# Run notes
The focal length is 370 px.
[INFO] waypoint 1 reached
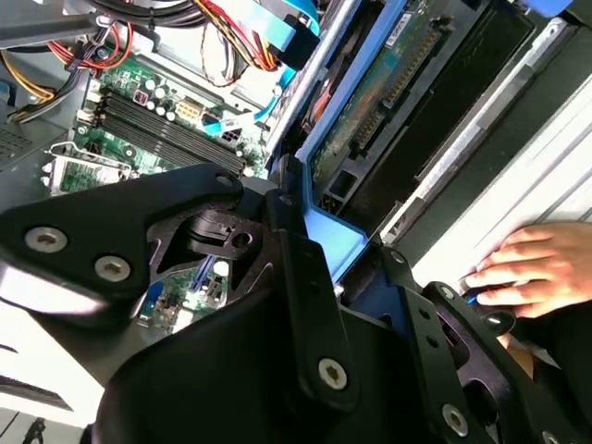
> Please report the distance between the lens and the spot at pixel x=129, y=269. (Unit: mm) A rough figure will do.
69 mm or so.
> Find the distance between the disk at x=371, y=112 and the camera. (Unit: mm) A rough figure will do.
It's about 125 mm away.
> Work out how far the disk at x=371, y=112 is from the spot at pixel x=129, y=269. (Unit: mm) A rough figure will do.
About 93 mm, straight-line.
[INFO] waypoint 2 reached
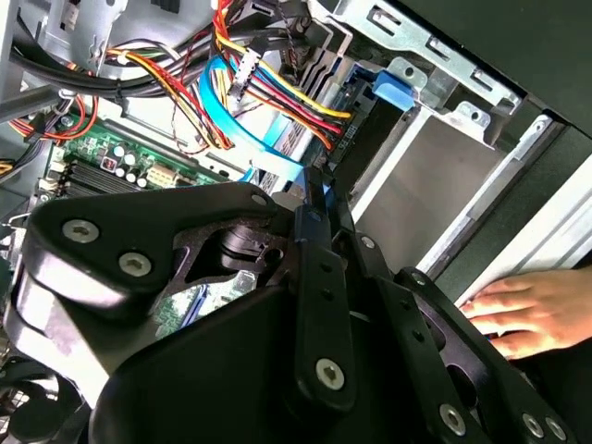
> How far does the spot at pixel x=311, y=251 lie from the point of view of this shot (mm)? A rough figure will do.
Somewhere near 97 mm.
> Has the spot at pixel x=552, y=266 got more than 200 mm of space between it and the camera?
yes
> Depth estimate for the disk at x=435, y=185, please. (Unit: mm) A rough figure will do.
It's roughly 233 mm from the lens.
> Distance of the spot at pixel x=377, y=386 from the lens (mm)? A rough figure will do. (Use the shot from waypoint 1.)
The spot at pixel x=377, y=386 sits about 76 mm away.
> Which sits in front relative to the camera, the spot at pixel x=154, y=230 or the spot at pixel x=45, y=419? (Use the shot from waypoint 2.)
Pretty sure it's the spot at pixel x=154, y=230.
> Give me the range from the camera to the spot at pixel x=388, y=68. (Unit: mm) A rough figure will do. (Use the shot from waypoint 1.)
Looks like 121 mm.
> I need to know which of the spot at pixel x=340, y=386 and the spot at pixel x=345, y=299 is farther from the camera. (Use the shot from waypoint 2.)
My answer is the spot at pixel x=345, y=299.
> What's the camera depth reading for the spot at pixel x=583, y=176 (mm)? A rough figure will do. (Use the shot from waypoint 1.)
It's roughly 368 mm from the lens.
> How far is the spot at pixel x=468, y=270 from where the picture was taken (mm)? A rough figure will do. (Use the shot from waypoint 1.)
About 433 mm from the camera.
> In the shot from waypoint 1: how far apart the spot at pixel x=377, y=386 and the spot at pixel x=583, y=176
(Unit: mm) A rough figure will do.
Estimated: 410 mm.
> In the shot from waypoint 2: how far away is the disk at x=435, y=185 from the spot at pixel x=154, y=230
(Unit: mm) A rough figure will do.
My estimate is 196 mm.
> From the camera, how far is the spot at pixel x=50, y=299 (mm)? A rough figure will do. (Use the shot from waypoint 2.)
It's about 67 mm away.
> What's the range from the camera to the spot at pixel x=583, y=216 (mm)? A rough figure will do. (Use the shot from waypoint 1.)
About 393 mm.
